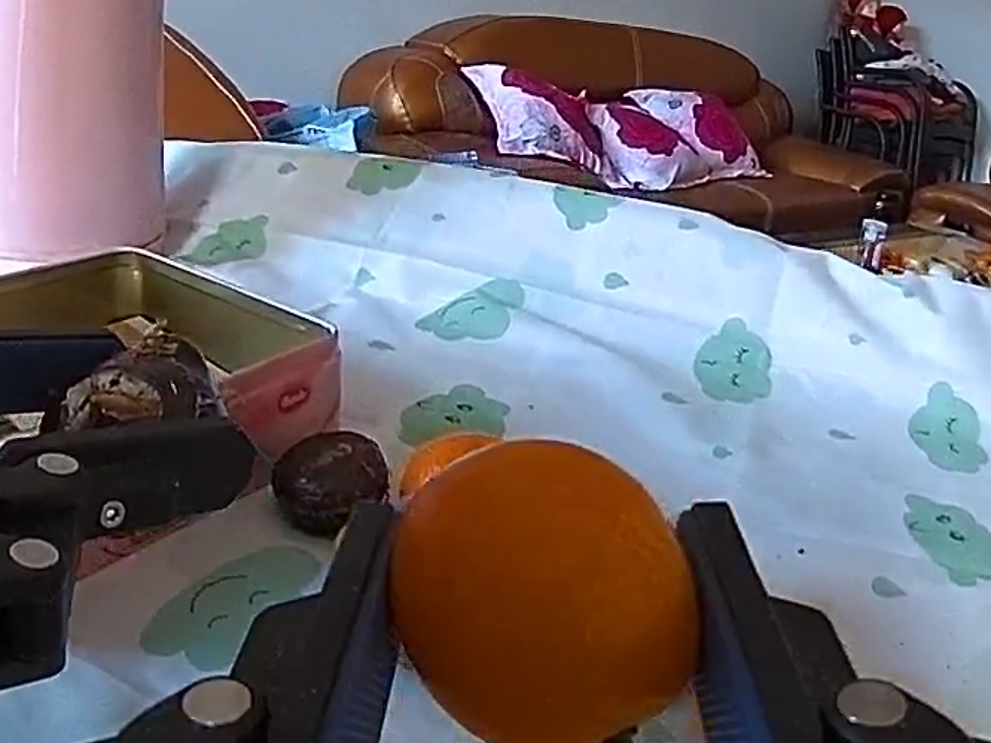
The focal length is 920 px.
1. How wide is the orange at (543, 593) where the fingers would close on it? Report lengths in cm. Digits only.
3.3
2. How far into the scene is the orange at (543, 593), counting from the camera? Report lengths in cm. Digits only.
9.3
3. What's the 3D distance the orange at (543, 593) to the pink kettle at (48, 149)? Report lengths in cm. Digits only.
47.4
